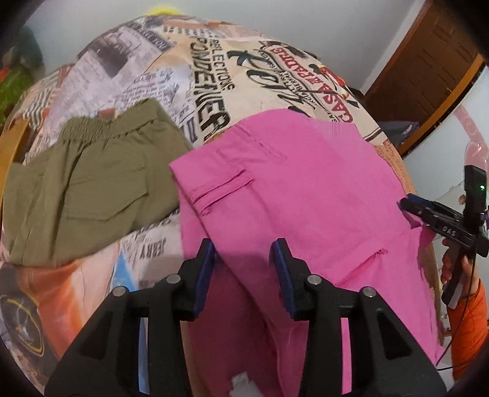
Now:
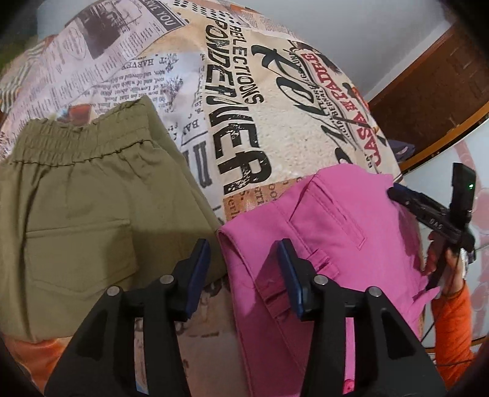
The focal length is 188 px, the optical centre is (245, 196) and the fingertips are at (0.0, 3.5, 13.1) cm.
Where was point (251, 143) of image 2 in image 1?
[219, 109]
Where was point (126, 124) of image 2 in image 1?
[141, 114]
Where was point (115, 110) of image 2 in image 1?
[133, 107]
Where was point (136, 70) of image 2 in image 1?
[144, 82]
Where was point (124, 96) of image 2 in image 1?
[138, 100]
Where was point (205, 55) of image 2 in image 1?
[191, 65]
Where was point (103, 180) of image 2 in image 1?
[127, 146]
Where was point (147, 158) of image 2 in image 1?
[156, 129]
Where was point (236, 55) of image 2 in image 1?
[216, 61]
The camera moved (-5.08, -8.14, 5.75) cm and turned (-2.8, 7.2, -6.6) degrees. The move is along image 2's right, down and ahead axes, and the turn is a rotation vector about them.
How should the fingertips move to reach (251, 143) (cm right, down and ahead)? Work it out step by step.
Same point in image 1: (219, 109)
Lens distortion: too large to triangulate
Estimated depth: about 15.0 cm
Right of the camera = (x - centre x) * depth / focal length = (251 - 245) * 15.0 / 188 = 0.5 cm
Down from the camera = (y - centre y) * depth / focal length = (143 - 196) * 15.0 / 188 = -4.2 cm
From the fingertips = (right, down, depth) - fingertips = (0.5, -4.2, 15.0) - (0.0, 3.5, 13.1) = (0.5, -7.7, 1.9) cm
Between the fingers? no
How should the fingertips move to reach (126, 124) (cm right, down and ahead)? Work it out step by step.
Same point in image 1: (141, 114)
Lens distortion: too large to triangulate
Estimated depth: about 13.7 cm
Right of the camera: about -10.8 cm
Down from the camera: about -6.6 cm
From the fingertips = (right, down, depth) - fingertips = (-10.8, -6.6, 13.7) - (0.0, 3.5, 13.1) = (-10.8, -10.1, 0.6) cm
Between the fingers? no
